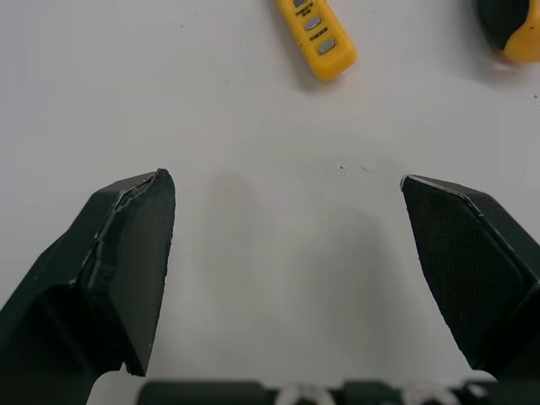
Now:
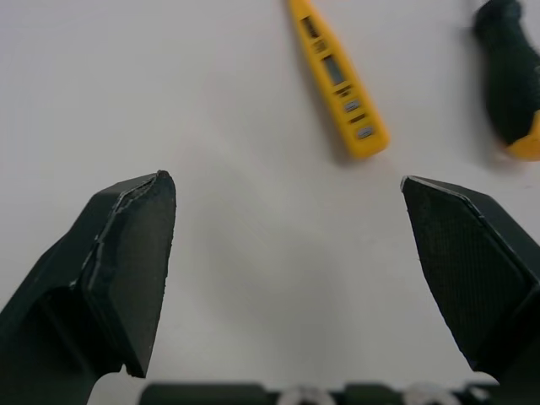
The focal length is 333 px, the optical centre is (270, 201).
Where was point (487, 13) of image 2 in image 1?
out of view
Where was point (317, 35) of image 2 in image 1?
out of view
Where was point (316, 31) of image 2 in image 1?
out of view
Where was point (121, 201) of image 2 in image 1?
on the gripper
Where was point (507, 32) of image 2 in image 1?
out of view
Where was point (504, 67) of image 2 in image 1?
out of view
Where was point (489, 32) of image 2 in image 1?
out of view
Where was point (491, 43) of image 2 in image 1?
out of view
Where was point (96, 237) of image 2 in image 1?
on the gripper
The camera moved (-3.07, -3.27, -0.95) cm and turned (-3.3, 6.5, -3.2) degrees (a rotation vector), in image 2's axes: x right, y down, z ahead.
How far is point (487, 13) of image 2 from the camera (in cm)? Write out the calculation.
In image 1: out of view, so can't triangulate
Estimated depth ≈ 18.4 cm
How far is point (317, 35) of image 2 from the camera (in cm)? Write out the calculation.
In image 1: out of view, so can't triangulate
Estimated depth ≈ 18.0 cm
